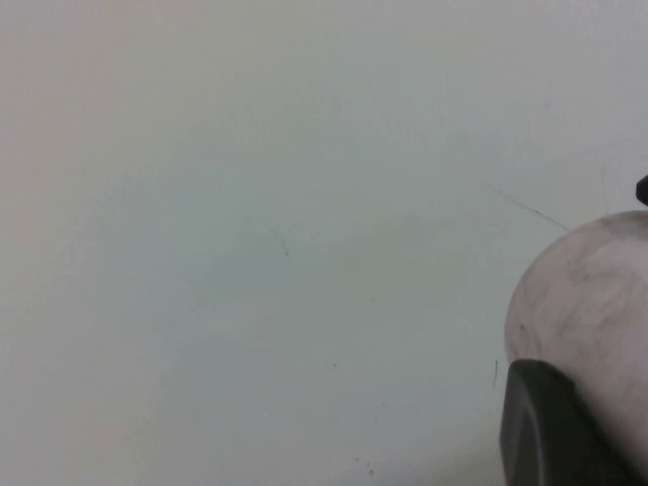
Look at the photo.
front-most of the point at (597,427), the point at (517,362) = The point at (597,427)
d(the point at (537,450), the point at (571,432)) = 0.2 inches
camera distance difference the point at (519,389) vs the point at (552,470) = 1.1 inches
